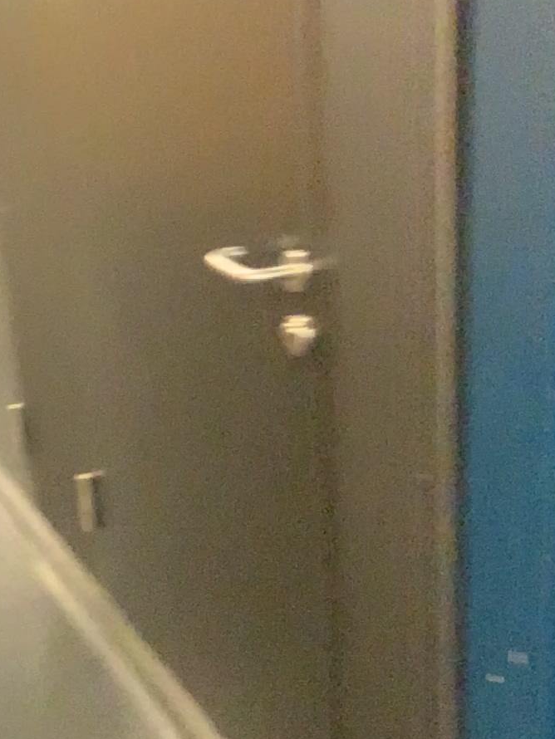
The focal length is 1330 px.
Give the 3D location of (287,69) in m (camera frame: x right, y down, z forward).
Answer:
(0.01, -0.36, 1.63)

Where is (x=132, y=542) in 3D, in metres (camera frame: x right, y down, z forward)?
(-0.28, 0.34, 2.58)

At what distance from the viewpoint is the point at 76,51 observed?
2.37 m

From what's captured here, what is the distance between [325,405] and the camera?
1694mm

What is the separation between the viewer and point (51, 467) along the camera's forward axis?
3071mm

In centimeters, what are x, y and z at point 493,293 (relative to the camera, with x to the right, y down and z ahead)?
(21, -8, 133)

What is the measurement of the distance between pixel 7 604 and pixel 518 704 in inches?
71.9

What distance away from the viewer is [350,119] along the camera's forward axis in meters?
1.52

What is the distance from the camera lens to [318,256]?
165cm

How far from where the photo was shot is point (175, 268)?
2.11 metres

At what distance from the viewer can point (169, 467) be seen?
2299mm

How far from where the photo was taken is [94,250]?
2474 mm

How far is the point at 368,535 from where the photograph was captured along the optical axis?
1641mm
